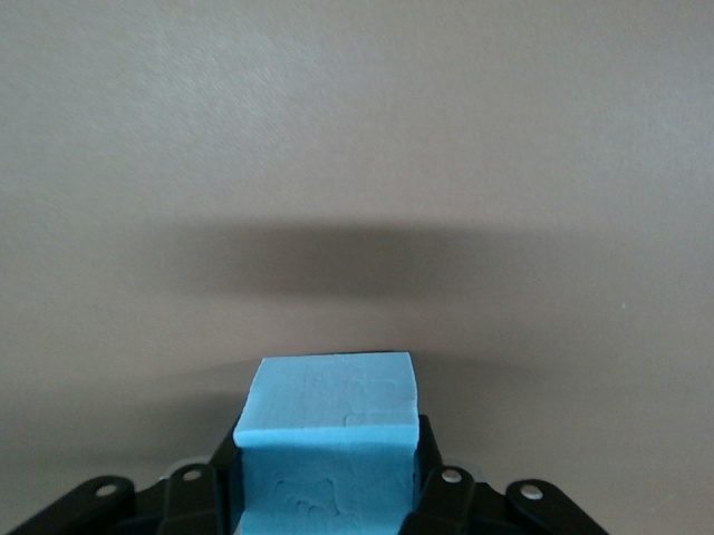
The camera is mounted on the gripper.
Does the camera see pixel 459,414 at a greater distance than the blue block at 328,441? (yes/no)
Yes
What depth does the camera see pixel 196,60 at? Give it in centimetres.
About 13.9 centimetres from the camera.
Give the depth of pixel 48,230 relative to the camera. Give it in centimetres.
Roughly 14.8 centimetres from the viewpoint.
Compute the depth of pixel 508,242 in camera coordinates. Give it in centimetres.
It's 16.1 centimetres away.
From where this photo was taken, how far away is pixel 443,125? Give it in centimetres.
The camera is 14.8 centimetres from pixel 443,125.
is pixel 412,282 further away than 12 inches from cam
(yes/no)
No
